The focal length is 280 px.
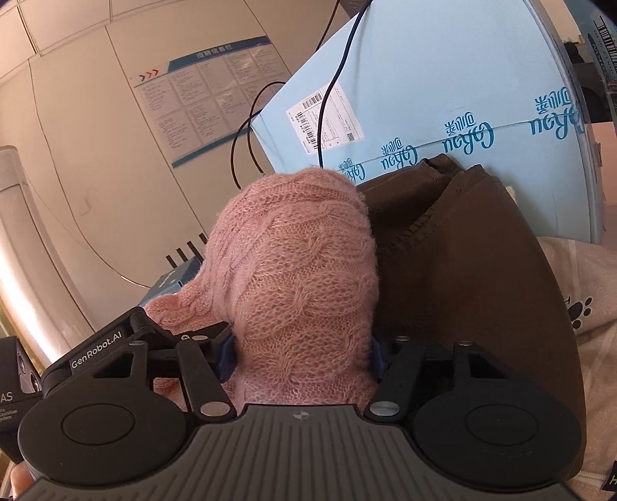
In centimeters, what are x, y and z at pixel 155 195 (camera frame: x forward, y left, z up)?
(162.7, 89.7, 38.4)

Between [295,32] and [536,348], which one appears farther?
[295,32]

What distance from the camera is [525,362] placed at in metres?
0.090

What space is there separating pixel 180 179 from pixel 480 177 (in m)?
1.828

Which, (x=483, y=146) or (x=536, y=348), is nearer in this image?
(x=536, y=348)

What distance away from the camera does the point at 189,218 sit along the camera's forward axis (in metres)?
1.733

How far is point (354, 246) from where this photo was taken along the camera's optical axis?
0.118m

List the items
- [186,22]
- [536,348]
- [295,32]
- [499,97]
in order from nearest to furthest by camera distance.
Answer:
1. [536,348]
2. [499,97]
3. [186,22]
4. [295,32]

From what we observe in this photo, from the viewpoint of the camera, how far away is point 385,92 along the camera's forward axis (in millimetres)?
230

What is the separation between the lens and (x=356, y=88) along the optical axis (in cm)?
25.4

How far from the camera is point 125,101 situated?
1.472 metres

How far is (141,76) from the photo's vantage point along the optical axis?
1.497 meters

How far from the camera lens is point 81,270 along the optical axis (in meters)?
1.387

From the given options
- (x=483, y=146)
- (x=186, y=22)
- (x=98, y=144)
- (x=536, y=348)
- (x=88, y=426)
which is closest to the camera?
(x=88, y=426)

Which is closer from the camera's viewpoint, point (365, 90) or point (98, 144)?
point (365, 90)

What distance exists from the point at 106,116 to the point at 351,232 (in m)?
2.050

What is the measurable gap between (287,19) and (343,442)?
2936mm

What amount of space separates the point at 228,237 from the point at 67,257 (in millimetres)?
1833

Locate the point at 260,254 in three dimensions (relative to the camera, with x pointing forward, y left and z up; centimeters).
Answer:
(12.5, 1.7, 0.1)

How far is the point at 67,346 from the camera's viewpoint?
943 mm

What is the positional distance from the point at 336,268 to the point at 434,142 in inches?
7.34

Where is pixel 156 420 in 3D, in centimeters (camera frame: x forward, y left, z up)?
(4.9, 3.0, -3.5)

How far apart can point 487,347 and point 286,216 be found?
11.0 cm
